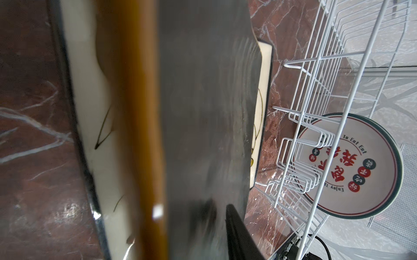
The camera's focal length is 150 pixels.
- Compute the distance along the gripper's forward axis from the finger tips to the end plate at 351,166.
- around 16.2 centimeters
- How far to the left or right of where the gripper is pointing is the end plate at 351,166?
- 28.8 centimeters to the right
